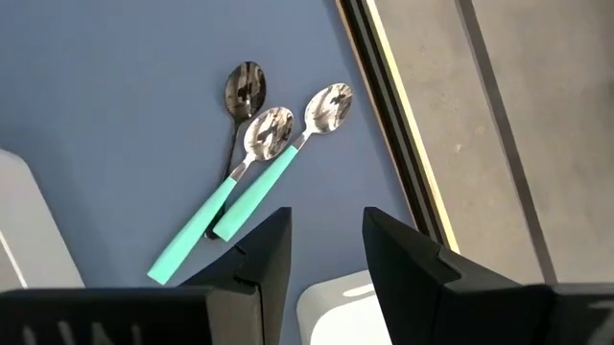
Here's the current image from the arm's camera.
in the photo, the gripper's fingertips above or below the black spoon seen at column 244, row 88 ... below
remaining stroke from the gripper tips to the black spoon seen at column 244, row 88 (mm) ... 207
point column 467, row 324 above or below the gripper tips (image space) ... below
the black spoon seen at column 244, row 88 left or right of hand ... left
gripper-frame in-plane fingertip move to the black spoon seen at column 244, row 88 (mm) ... 68 to the left; 26 up
